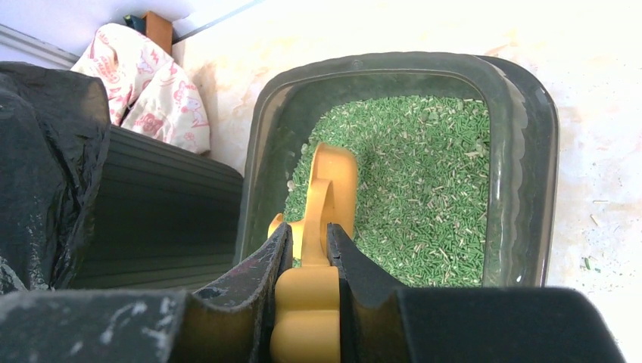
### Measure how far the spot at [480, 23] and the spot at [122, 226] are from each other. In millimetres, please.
387 millimetres or so.

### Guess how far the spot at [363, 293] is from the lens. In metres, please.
The depth is 0.071 metres.

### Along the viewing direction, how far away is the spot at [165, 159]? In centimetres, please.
It's 35.9 centimetres away.

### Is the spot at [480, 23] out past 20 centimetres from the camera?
Yes.

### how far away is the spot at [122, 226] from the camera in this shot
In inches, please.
It's about 11.7 inches away.

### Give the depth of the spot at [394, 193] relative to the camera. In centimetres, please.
The depth is 31.0 centimetres.

